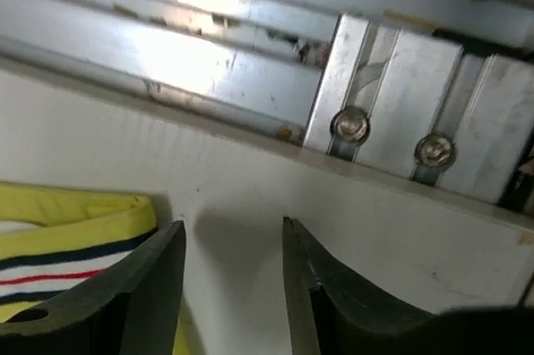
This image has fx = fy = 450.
With 5.9 inches more along my pointing direction, would I still be short of the ribbed aluminium rail near (169, 24)? Return JSON.

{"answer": false}

How far to the side of the end effector does the waistband near (22, 277) lie? Measure in inches. Return JSON. Positive means right.

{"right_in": -3.3}

How far does the ribbed aluminium rail near (169, 24) sit to either side of the jaws? Measure in inches. Return JSON. Positive means right.

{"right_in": -0.9}

